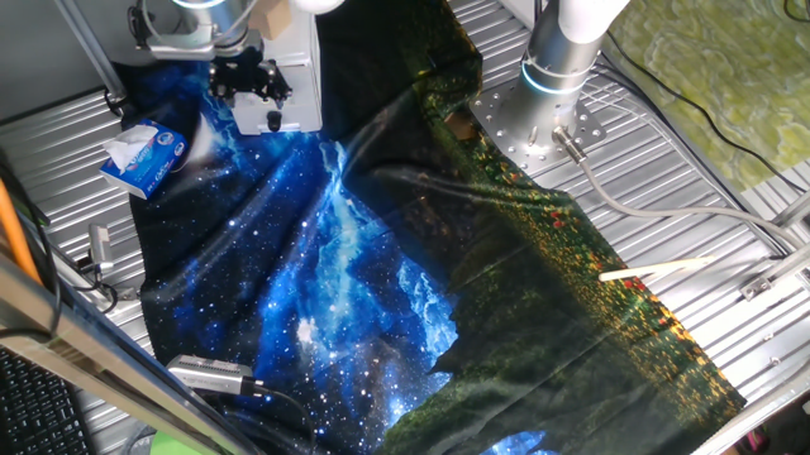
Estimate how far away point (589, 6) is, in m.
0.896
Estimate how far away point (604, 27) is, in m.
0.951
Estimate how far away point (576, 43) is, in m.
0.972
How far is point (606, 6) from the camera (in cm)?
90.4
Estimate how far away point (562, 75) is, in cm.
103.8
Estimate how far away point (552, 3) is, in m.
0.943
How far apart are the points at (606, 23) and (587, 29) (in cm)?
3.2
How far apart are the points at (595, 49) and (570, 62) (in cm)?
4.7
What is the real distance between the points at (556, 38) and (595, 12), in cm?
8.3
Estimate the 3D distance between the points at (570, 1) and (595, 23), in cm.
7.1
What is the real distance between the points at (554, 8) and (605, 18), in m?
0.081
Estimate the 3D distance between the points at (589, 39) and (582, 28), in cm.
3.6
